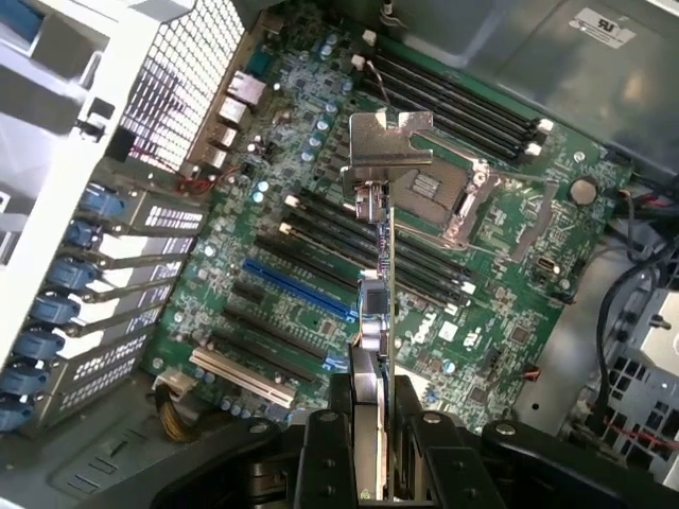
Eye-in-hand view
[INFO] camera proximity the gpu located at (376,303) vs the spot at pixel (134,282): The gpu located at (376,303)
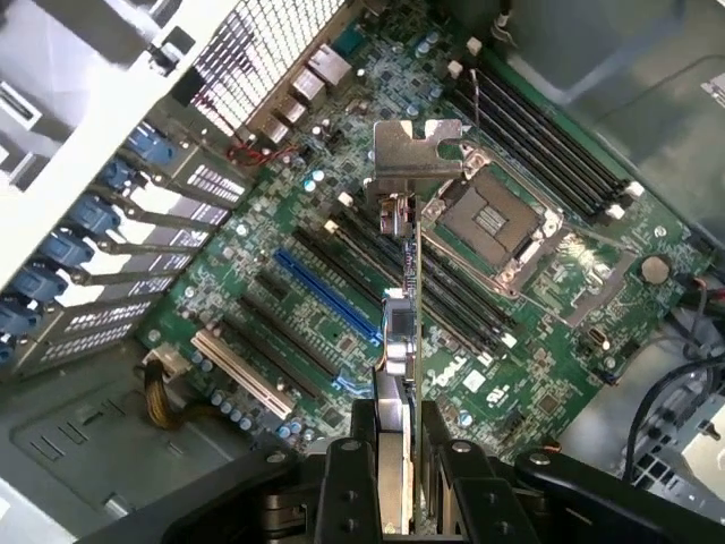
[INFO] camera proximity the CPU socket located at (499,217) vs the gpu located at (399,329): The gpu
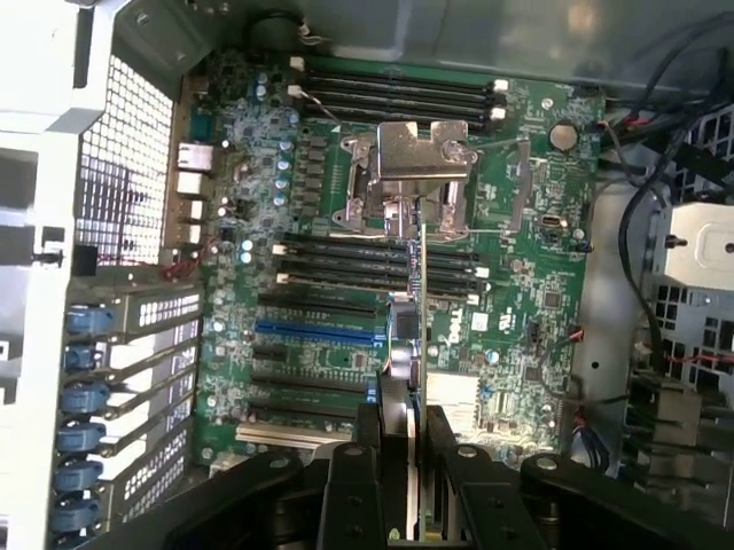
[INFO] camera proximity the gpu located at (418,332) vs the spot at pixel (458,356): The gpu located at (418,332)
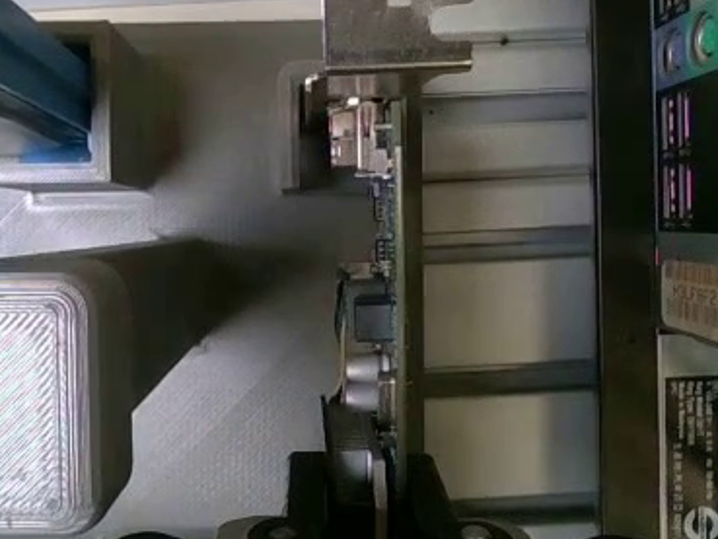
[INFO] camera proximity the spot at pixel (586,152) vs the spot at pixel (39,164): The spot at pixel (39,164)
